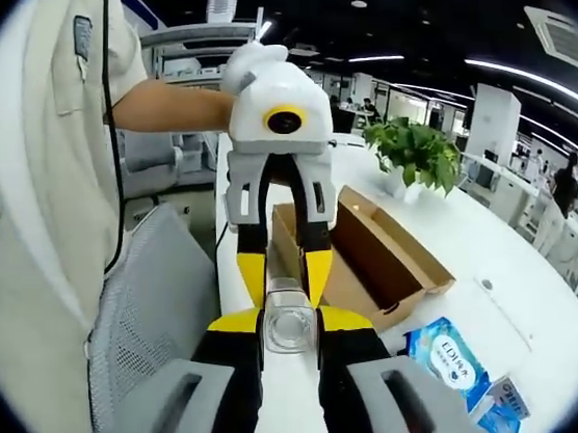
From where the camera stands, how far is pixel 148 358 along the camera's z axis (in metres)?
0.173

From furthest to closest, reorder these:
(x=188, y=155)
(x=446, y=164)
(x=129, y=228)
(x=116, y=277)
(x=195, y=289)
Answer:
(x=188, y=155) → (x=129, y=228) → (x=446, y=164) → (x=195, y=289) → (x=116, y=277)

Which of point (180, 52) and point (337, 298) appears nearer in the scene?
point (337, 298)

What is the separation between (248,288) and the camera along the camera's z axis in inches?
5.97

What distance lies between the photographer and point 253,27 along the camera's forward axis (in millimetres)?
1576

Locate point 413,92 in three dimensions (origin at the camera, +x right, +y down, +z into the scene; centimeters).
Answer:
(367.5, -364.9, 496.4)

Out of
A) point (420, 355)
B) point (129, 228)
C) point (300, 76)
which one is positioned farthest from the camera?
point (129, 228)

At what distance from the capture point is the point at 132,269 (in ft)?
0.681

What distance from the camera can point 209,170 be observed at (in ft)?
8.205

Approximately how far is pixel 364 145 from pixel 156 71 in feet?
10.766

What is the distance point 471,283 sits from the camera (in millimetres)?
376

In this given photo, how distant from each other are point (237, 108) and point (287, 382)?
1.033 feet

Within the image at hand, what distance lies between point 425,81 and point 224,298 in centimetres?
698.8

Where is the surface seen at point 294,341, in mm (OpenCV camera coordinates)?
(3, 64, 99)

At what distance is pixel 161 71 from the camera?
8.228 feet

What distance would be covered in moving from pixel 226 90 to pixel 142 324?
0.852ft

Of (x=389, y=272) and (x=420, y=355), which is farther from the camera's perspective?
(x=389, y=272)

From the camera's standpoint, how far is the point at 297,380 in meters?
0.236

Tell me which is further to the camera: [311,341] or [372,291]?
[372,291]

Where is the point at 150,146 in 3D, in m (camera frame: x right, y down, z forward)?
(-1.188, -0.591, 1.536)

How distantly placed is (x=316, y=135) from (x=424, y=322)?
0.375m

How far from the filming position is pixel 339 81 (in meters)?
5.636

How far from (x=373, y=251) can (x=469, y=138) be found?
19.198 feet
